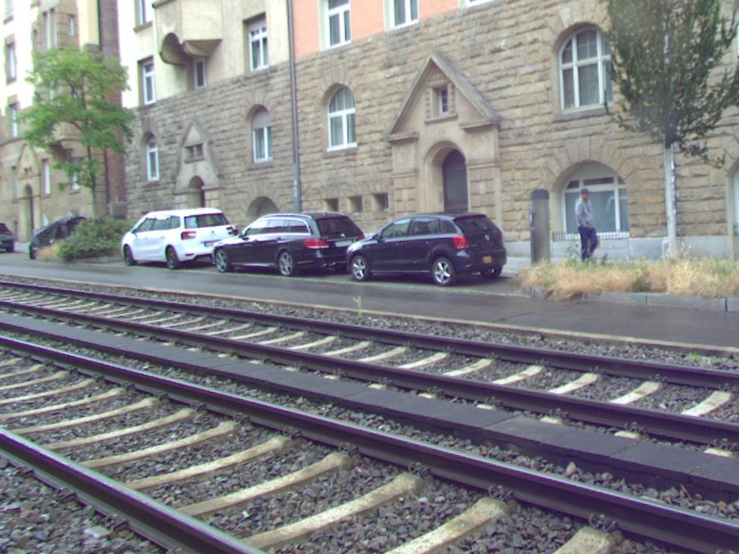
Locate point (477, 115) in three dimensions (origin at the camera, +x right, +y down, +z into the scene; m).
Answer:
(2.85, -4.16, 20.35)

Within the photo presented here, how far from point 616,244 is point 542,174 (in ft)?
8.83

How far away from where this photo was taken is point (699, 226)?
15847 millimetres

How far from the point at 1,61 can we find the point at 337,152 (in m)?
31.2

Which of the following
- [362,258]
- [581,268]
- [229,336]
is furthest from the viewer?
[362,258]

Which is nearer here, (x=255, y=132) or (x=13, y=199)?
(x=255, y=132)

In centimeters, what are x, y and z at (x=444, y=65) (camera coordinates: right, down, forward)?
(202, -558, 2085)

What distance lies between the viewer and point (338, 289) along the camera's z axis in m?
16.5

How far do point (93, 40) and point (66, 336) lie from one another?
105 feet

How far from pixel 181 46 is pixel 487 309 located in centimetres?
2186

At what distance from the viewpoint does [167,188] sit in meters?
33.7

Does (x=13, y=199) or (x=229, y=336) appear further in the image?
(x=13, y=199)

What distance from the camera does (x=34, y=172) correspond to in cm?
4451

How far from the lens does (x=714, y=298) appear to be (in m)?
11.0

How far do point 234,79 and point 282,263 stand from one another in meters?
12.5

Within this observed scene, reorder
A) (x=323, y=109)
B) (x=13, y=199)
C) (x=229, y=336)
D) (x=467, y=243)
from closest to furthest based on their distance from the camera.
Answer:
1. (x=229, y=336)
2. (x=467, y=243)
3. (x=323, y=109)
4. (x=13, y=199)

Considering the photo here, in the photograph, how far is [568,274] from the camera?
1357cm

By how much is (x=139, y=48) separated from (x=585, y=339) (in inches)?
1221

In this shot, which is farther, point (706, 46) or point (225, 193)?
point (225, 193)

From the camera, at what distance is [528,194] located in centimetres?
1924

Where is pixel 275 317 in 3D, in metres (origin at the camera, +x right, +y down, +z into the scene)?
(-1.27, 0.53, 11.30)

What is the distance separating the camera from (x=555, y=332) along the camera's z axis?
8.65m

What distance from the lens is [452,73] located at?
20.8 m
